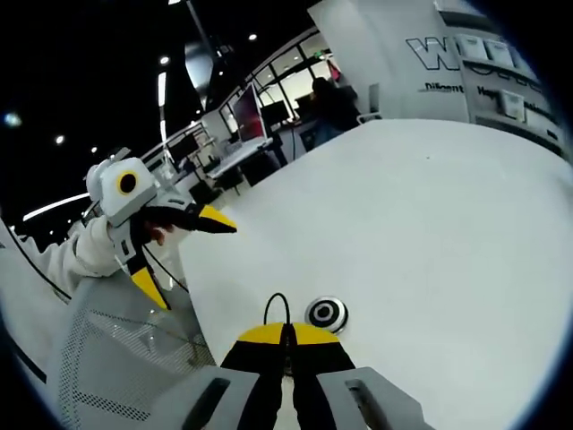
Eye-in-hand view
(1) Depth of the surface at (327, 163) from the viewer?
Solution: 55.6 centimeters.
(2) Tell me: the surface at (421, 338) or the surface at (439, 270), which is nearer the camera?
Solution: The surface at (421, 338).
(3) What's the camera depth reading for the surface at (237, 272)?
Solution: 30.5 centimeters.
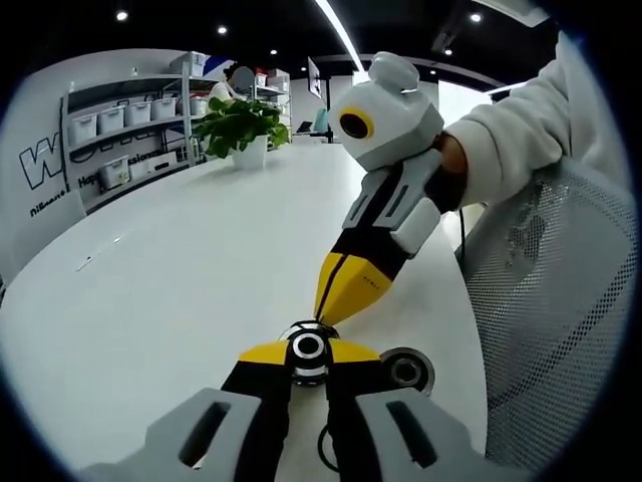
(4) Depth of the surface at (294, 226) from the viewer?
Solution: 31.3 centimeters.
(5) Tell me: the surface at (247, 337) or the surface at (218, 274), which is nearer the camera?
Solution: The surface at (247, 337).
(6) What's the camera depth reading for the surface at (468, 290)?
Solution: 21.6 centimeters.
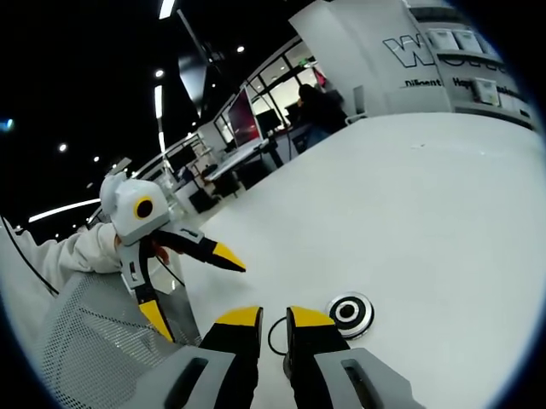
(7) Depth of the surface at (239, 307) from the viewer?
Solution: 20.7 centimeters.
(8) Tell me: the surface at (426, 225) or the surface at (311, 234), which is nearer the camera?
Solution: The surface at (426, 225).
(9) What's the camera depth reading for the surface at (332, 156)?
Solution: 52.4 centimeters.
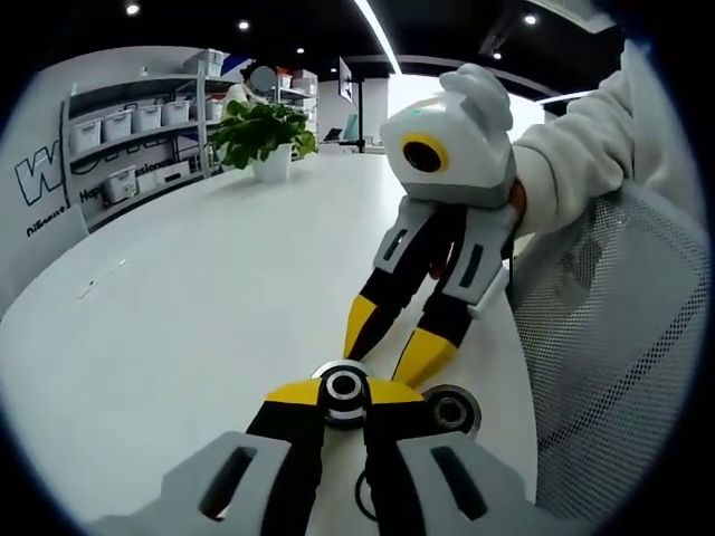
(10) Depth of the surface at (483, 345) from the viewer?
Solution: 16.7 centimeters.
(11) Tell me: the surface at (325, 280) or the surface at (507, 209), which is nearer the camera?
Solution: The surface at (507, 209).
(12) What's the camera depth reading for the surface at (483, 394)?
Solution: 13.0 centimeters.
